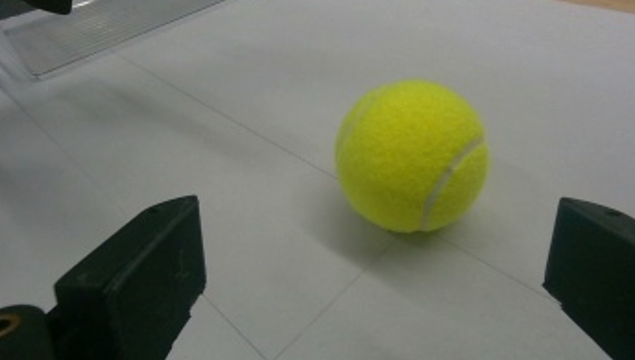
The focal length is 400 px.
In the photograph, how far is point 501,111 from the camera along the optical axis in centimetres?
25.0

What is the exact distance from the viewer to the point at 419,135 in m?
0.149

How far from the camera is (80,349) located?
2.43 inches

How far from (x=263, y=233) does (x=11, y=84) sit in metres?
0.307

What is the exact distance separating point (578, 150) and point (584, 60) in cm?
10.9

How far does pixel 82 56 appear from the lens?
1.252 feet

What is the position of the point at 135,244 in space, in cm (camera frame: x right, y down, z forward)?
(-3.2, 1.1, 7.2)

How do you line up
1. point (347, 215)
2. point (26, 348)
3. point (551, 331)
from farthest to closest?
1. point (347, 215)
2. point (551, 331)
3. point (26, 348)

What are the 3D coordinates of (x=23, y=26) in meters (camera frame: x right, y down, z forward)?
(-0.306, -0.159, 0.438)

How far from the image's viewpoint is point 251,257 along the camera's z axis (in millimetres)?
192

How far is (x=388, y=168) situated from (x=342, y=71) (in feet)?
0.586

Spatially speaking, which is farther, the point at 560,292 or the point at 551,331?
the point at 551,331

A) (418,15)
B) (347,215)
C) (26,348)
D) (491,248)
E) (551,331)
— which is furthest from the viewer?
(418,15)

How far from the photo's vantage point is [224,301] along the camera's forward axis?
17.6 cm

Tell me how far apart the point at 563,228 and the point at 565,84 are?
22.5 centimetres

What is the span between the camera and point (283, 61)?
0.335 m

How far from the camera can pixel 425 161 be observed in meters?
0.149

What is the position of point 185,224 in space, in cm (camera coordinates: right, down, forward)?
(-2.7, 0.9, 8.3)

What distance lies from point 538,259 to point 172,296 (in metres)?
0.156

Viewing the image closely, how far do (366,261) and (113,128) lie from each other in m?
0.213

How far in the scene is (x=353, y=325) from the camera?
15.9cm

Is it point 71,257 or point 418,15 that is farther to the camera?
point 418,15

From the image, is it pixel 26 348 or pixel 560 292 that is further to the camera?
pixel 560 292
